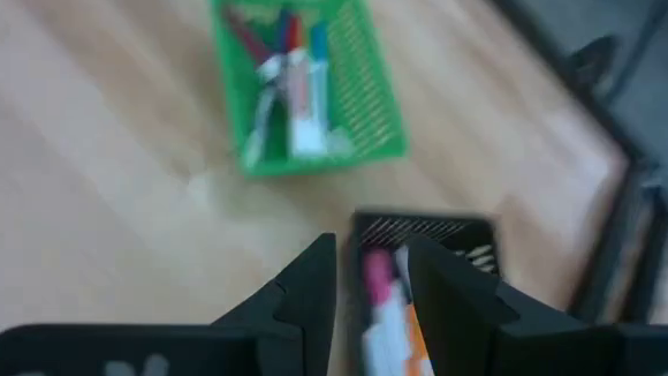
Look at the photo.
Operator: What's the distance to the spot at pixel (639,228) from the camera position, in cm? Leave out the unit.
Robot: 39.5
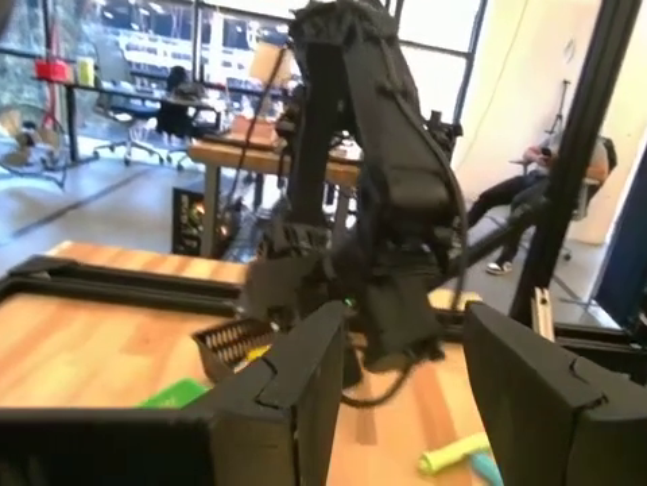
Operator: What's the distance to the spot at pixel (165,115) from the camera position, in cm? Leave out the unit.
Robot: 430.1
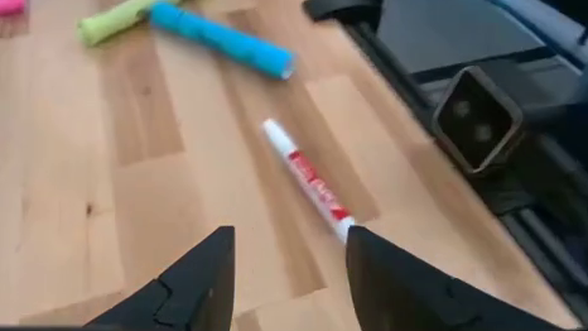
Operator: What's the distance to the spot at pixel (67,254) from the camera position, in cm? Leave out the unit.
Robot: 18.5
